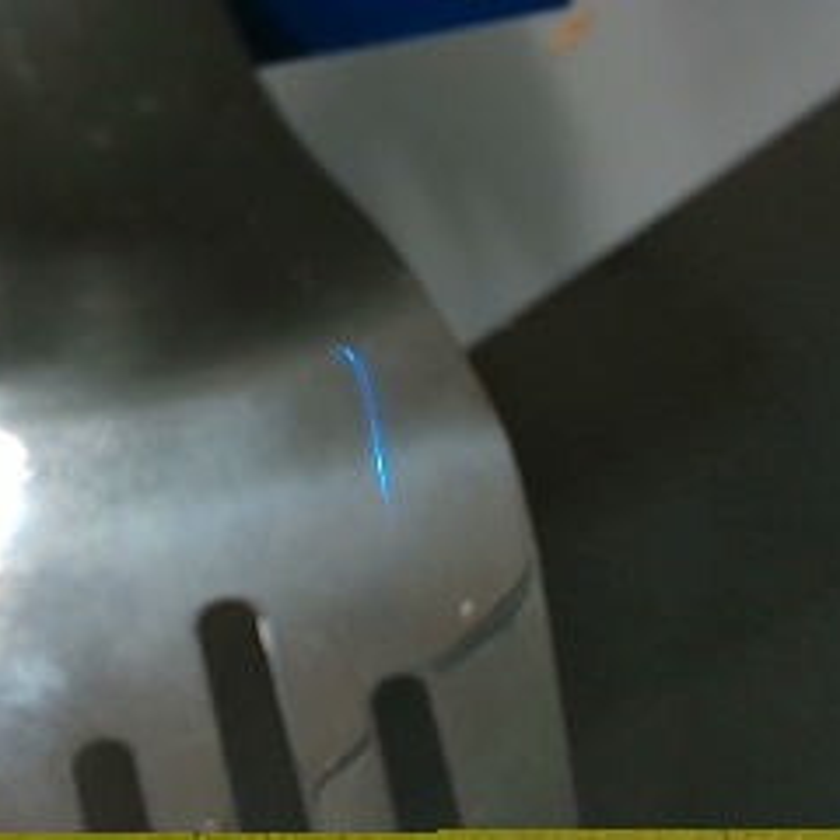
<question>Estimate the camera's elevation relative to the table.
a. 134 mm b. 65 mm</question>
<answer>a</answer>
